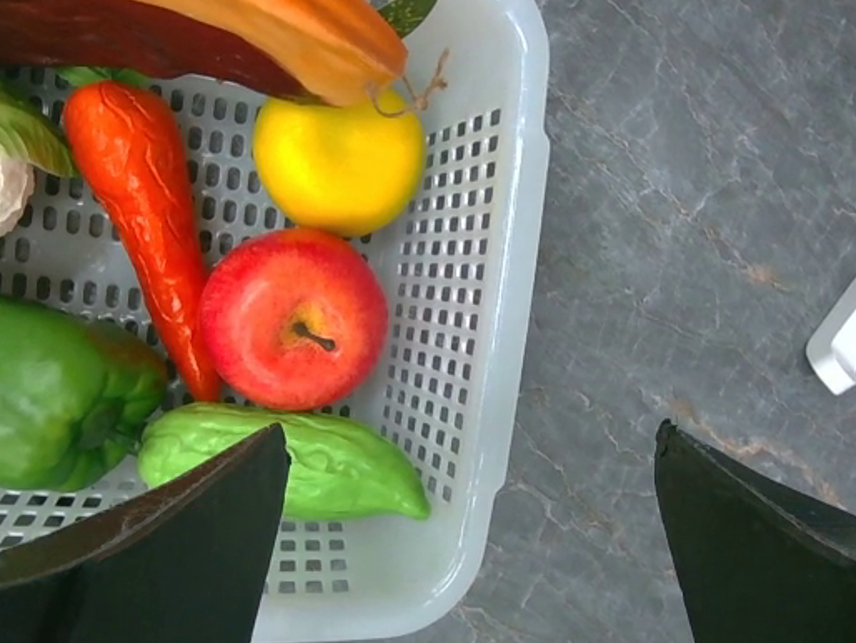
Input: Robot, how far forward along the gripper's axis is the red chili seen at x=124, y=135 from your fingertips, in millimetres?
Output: Roughly 158 mm.
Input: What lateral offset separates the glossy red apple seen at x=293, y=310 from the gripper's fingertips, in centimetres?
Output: Left: 7.1 cm.
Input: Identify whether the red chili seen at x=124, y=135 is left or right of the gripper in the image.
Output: Left.
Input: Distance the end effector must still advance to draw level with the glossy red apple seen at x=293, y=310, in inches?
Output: Roughly 4.1 in.
